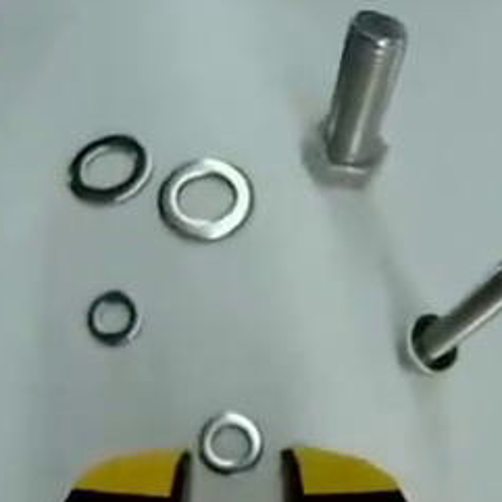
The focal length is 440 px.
how wide the small washer is?
Answer: approx. 1.9cm
Please tell me the depth of the small washer as seen from the camera.
Answer: approx. 12.7cm
How far is the small bolt at (x=467, y=313) from the small washer at (x=232, y=444)?
Answer: approx. 7.8cm
